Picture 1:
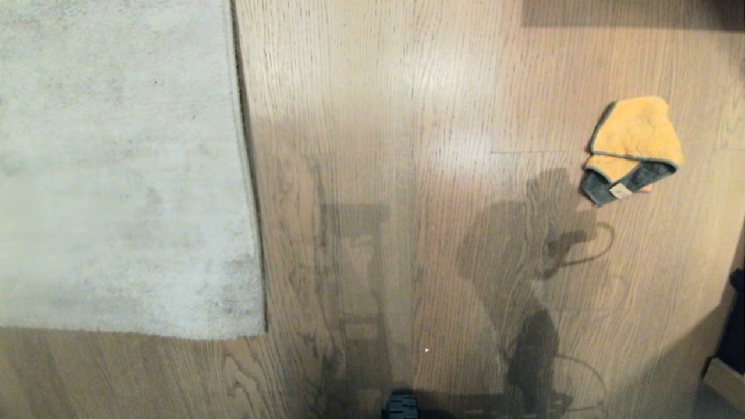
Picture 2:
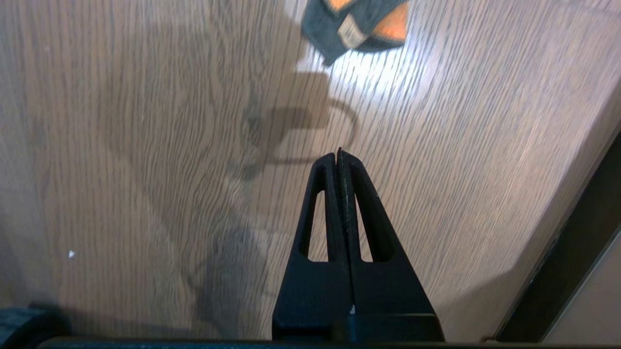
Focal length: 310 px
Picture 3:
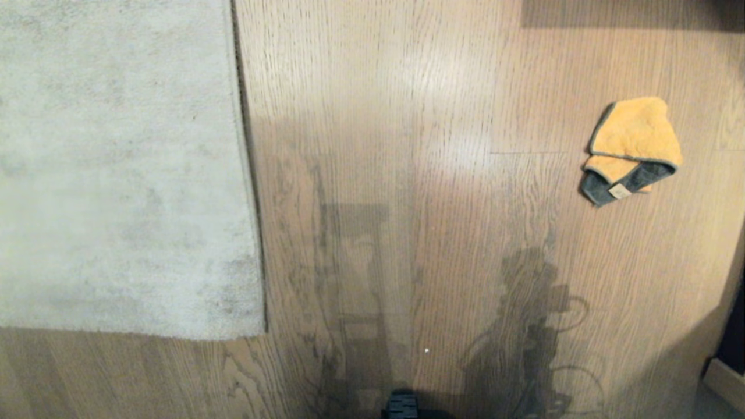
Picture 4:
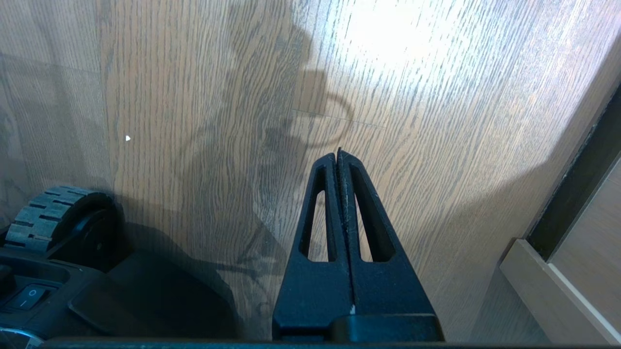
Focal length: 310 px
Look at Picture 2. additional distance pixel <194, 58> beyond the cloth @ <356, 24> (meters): 0.05
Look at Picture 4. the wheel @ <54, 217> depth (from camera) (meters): 0.37
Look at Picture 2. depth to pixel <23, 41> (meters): 0.31
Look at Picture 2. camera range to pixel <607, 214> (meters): 0.33
